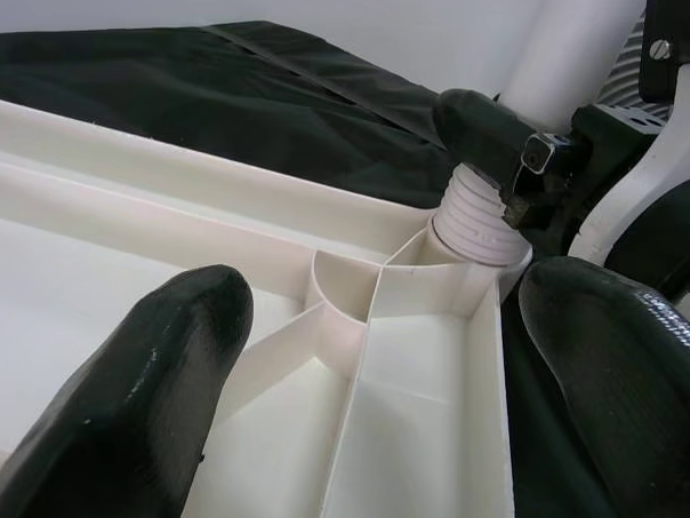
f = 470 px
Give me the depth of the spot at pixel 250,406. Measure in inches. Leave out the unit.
7.1
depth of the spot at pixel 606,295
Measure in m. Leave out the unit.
0.076
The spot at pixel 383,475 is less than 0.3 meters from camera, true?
yes
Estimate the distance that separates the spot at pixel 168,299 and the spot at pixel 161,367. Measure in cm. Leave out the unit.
1.5
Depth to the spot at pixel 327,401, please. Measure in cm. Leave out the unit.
18.5
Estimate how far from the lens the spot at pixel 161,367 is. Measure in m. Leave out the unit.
0.062
